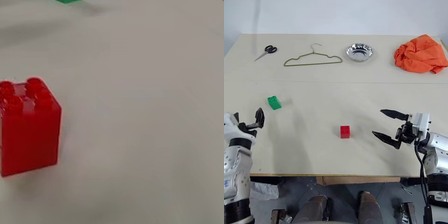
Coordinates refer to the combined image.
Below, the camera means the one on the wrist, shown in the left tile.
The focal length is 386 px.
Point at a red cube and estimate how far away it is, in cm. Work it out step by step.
Pixel: (25, 125)
Edges: (25, 81), (25, 171)
Size in the image = 171 − 81 = 90 px
Real size ≈ 4.8 cm
Depth = focal length × real size ÷ size in the image = 386 × 4.8 ÷ 90 = 20.6 cm
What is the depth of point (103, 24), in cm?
41.6
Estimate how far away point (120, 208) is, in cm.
18.9
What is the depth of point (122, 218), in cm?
18.3
